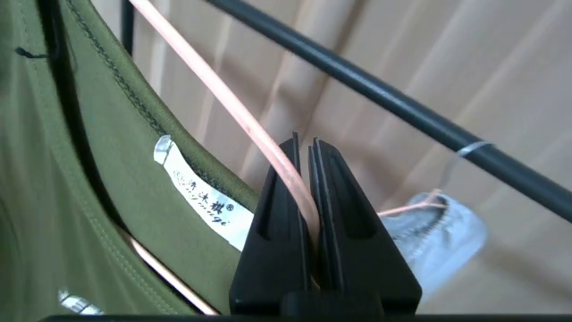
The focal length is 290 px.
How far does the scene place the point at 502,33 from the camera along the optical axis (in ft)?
1.065

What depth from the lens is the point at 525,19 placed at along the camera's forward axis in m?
0.310

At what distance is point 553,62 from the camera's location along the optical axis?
0.319 m

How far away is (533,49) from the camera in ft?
1.053

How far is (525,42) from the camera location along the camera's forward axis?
0.321 m

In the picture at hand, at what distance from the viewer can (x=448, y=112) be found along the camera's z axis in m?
0.392

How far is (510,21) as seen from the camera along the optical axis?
316mm

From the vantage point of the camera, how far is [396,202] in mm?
514
